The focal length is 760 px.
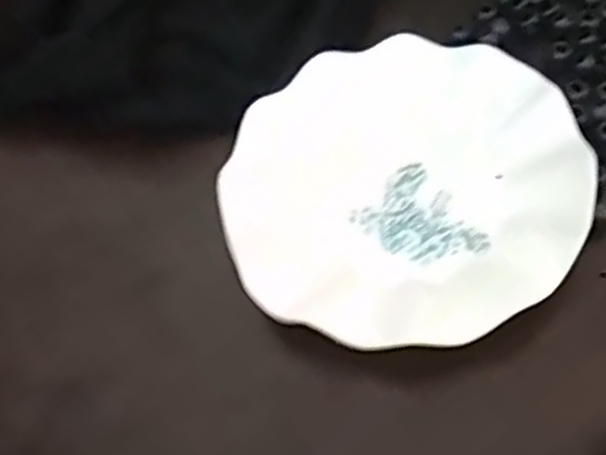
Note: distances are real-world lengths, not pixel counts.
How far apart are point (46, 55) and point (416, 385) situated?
10.91 inches

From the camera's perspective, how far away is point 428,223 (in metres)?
0.392

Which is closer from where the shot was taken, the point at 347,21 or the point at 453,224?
the point at 453,224

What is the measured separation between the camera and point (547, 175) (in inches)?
15.09

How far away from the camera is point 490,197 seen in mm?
390

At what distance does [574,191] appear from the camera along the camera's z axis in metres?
0.373

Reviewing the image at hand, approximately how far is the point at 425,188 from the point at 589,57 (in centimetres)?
12.8

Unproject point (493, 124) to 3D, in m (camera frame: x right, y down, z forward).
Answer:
(0.106, -0.056, 0.409)

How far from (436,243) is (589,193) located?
8.1 centimetres

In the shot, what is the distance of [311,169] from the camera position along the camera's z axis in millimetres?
410

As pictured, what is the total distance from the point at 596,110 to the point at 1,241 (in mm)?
332

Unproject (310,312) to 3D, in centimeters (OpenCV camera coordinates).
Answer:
(0.6, 4.0, 36.1)

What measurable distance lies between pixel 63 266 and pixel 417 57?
0.727ft

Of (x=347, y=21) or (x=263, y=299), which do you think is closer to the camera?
(x=263, y=299)

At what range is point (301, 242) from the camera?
0.389 m

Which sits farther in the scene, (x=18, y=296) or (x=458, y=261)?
(x=18, y=296)

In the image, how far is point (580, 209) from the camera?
1.204 feet

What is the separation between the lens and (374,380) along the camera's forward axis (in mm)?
371

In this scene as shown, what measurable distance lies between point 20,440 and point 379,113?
0.240 metres

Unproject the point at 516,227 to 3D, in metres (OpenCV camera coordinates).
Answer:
(0.110, 0.000, 0.376)

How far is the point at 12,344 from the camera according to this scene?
0.401m
